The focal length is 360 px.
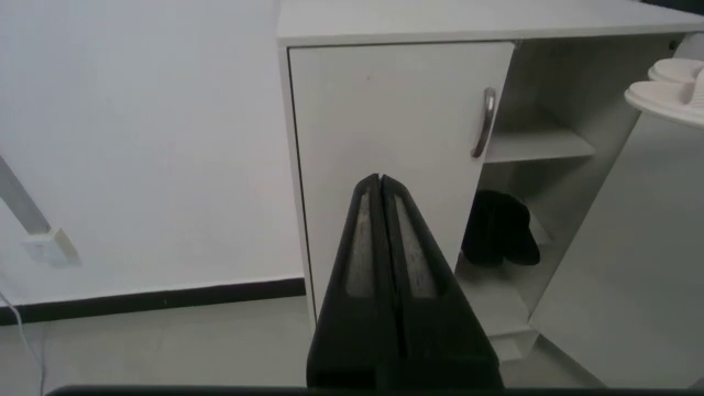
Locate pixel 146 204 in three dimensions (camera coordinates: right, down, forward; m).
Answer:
(-0.499, 0.005, 0.875)

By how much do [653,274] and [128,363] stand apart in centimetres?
124.9

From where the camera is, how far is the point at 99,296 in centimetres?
104.5

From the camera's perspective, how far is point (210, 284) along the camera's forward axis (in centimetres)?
107.2

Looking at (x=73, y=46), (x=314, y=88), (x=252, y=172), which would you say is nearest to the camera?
(x=314, y=88)

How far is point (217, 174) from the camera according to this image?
85.0 centimetres

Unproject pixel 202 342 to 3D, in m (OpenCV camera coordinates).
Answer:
(-0.425, 0.406, 1.028)

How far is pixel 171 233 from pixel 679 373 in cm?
113.9

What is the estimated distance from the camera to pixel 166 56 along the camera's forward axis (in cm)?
68.1

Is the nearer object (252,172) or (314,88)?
(314,88)

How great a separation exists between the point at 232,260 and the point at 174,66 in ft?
1.791

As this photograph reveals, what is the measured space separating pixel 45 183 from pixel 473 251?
967 mm

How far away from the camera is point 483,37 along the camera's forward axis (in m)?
0.411

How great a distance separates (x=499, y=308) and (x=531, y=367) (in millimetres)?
210

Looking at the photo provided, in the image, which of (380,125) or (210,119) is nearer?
(380,125)

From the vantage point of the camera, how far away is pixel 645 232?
2.008ft

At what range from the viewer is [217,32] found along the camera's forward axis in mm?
668

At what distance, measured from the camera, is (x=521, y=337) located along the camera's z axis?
965 mm

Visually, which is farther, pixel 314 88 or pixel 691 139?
pixel 691 139

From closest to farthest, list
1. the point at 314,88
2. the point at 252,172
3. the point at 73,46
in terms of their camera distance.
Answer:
the point at 314,88
the point at 73,46
the point at 252,172

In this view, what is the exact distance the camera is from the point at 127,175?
2.697ft

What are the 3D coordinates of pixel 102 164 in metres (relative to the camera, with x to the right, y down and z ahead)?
(-0.554, -0.084, 0.798)

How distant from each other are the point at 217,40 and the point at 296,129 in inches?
14.46
